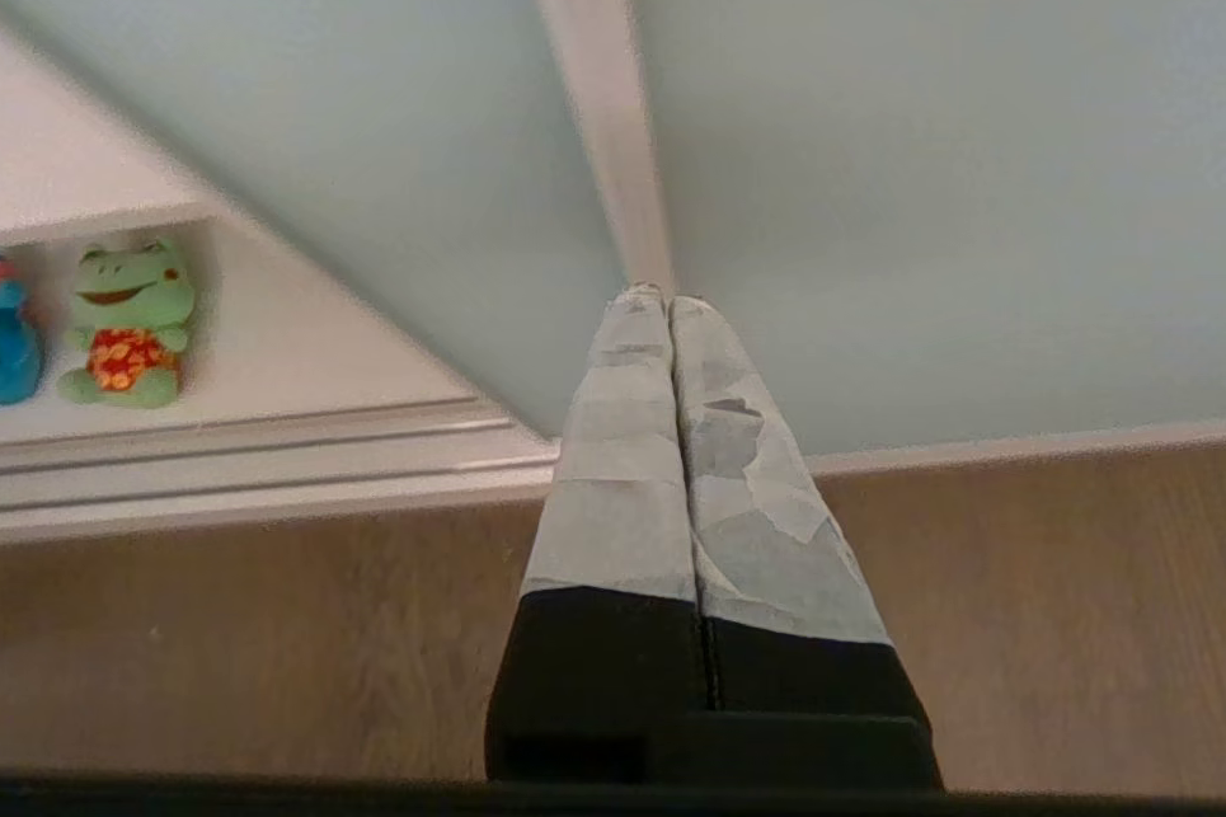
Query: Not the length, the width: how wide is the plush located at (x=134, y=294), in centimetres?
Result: 11.9 centimetres
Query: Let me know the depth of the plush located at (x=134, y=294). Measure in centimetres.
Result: 87.4 centimetres
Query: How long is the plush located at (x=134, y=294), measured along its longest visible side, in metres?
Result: 0.173 metres
